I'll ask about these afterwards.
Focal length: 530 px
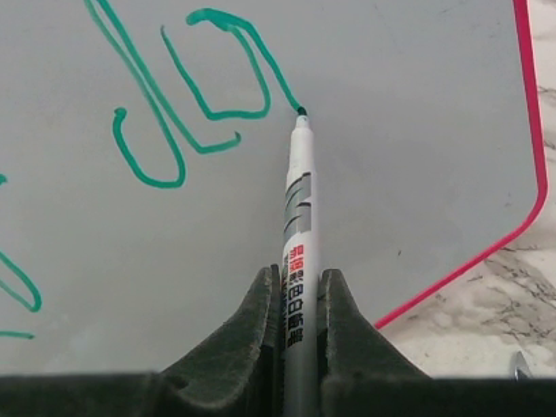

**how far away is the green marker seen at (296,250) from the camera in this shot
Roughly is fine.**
About 145mm.

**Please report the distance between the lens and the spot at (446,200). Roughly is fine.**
About 247mm.

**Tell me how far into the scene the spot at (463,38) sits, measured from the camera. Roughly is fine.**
About 199mm.

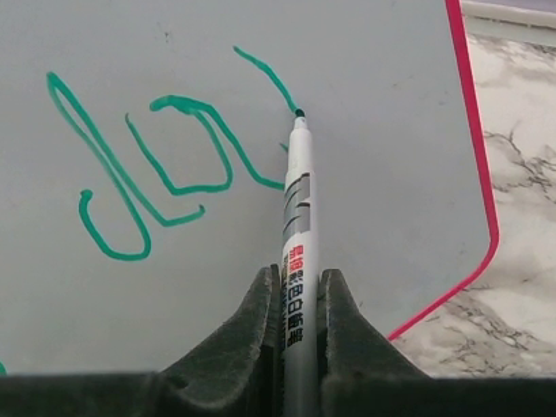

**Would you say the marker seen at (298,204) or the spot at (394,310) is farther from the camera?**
The spot at (394,310).

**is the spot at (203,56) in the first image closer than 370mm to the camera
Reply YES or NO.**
YES.

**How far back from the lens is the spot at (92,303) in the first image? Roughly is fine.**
About 213mm.

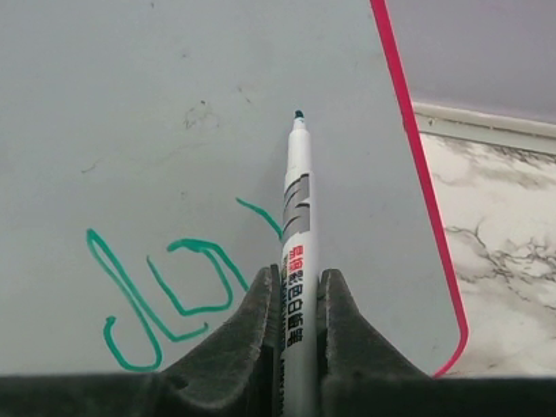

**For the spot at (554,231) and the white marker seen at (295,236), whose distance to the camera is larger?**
The spot at (554,231).

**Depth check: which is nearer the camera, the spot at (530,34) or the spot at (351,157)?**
The spot at (351,157).

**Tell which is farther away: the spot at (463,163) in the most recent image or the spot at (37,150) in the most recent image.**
The spot at (463,163) in the most recent image.

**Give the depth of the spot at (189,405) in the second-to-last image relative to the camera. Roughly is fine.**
About 44mm.

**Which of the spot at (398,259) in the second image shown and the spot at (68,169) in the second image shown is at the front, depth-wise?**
The spot at (68,169) in the second image shown.

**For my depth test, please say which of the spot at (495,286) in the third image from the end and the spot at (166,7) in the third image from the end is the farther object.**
The spot at (495,286) in the third image from the end.

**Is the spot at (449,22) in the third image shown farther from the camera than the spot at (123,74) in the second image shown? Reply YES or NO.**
YES.

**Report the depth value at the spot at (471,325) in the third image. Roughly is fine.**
About 365mm.

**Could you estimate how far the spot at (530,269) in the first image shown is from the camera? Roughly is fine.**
About 294mm.

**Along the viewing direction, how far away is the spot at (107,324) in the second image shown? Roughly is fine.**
About 212mm.

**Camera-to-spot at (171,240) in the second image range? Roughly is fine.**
About 203mm.

